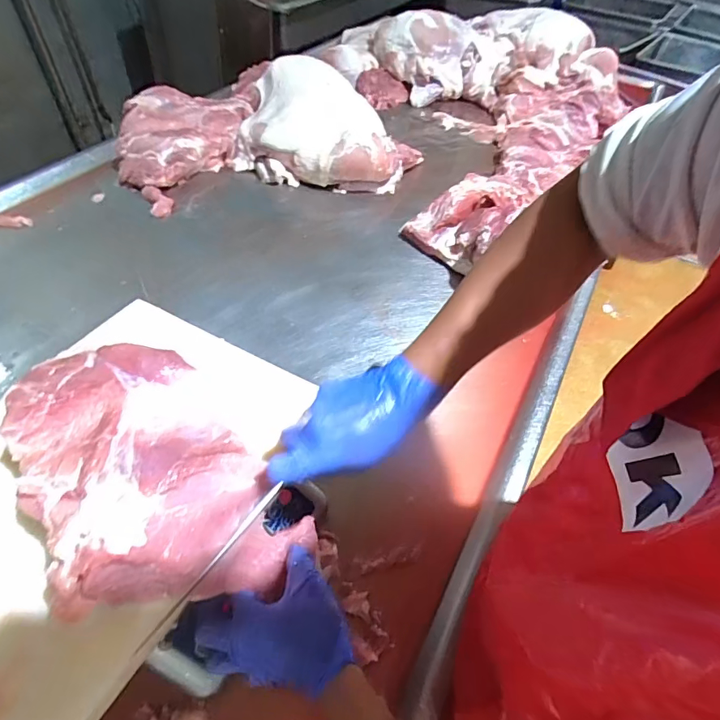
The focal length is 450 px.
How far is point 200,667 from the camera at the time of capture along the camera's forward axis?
1.373 ft

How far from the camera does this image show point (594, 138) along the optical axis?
1.25m

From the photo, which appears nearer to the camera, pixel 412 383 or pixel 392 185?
pixel 412 383

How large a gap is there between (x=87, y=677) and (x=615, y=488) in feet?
1.29

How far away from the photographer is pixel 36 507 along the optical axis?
1.185ft

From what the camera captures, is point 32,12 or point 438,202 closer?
point 438,202

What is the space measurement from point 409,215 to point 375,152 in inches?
5.98

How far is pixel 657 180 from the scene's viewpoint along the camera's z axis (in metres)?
0.27

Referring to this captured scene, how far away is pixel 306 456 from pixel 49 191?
0.95 metres

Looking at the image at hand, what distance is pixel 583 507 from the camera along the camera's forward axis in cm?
26.2

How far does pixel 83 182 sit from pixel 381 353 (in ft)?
2.55

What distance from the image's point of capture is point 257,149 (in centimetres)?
102.4

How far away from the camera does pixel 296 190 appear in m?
1.03

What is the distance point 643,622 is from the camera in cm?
19.4

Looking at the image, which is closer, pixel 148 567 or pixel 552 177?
pixel 148 567

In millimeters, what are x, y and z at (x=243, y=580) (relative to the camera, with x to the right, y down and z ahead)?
(-104, 198, 404)

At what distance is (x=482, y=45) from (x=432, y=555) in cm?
151.5

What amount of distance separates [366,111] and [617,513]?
108.0 cm

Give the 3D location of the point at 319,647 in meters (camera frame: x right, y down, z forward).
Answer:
(-0.032, 0.234, 0.366)

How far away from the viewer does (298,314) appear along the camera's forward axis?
2.558 ft

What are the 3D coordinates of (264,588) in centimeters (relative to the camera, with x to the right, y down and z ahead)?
(-8.7, 20.9, 41.2)

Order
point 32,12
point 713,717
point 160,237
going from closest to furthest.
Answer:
point 713,717, point 160,237, point 32,12

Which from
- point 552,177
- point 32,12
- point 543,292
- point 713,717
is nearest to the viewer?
point 713,717
